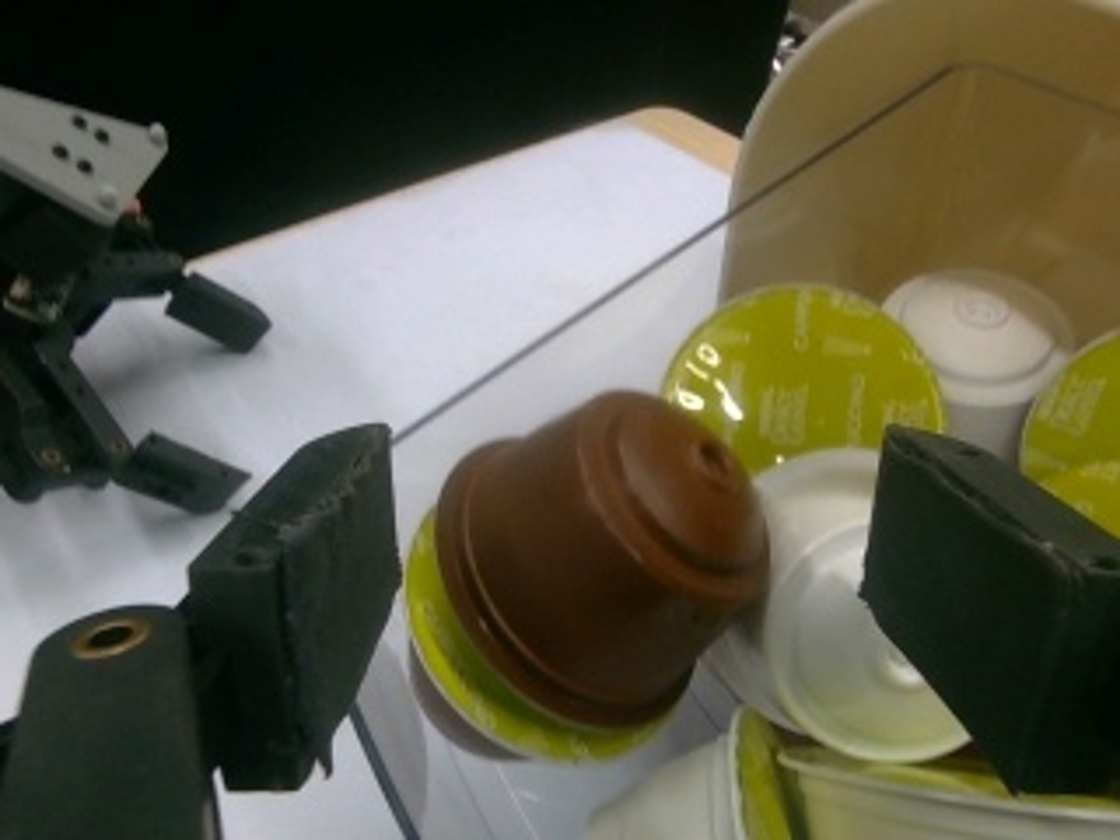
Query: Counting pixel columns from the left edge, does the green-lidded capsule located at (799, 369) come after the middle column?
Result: yes
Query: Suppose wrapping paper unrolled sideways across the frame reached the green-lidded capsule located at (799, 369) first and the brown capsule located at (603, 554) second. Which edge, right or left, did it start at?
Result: right
